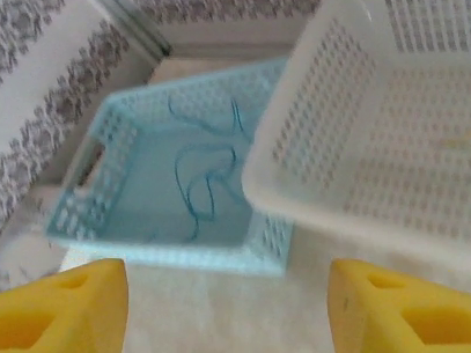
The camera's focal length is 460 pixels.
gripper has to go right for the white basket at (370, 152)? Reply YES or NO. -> YES
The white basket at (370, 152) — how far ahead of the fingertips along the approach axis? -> 31.2 cm
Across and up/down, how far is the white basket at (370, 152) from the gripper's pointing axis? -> right 14.2 cm, then down 15.7 cm
